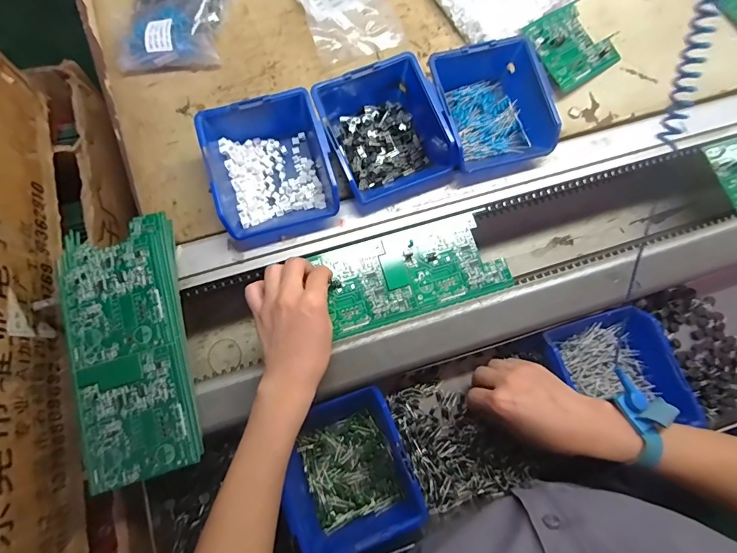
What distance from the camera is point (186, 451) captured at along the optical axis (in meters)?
0.36

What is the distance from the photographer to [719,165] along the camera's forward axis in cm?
45.8

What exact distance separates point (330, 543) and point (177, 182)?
16.20 inches

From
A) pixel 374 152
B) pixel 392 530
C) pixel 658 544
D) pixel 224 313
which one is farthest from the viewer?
pixel 224 313

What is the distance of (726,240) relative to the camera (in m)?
0.44

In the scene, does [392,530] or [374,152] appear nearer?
[392,530]

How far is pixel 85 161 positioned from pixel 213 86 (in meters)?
0.20

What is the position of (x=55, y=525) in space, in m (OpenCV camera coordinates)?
(-0.293, 0.233, 0.380)

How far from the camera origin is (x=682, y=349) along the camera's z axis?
46.0 centimetres

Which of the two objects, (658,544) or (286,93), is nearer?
(658,544)

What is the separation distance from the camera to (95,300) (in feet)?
1.25

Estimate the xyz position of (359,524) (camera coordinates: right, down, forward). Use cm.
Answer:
(-0.9, 24.8, 39.7)

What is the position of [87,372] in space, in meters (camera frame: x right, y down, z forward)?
(-0.257, 0.088, 0.369)

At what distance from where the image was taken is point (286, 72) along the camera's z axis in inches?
18.54

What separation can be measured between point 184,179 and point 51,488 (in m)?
0.33

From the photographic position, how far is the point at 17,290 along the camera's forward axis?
38.8 centimetres

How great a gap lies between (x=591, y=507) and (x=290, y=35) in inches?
21.84

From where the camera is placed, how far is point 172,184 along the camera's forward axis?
1.472 ft

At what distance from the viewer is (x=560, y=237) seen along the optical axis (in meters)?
0.55

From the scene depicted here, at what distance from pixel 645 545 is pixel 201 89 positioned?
1.884 feet

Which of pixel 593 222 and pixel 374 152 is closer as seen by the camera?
pixel 374 152

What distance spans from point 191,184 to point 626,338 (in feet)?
1.70

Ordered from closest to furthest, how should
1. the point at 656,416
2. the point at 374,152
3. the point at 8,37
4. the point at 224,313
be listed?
the point at 656,416 < the point at 374,152 < the point at 224,313 < the point at 8,37
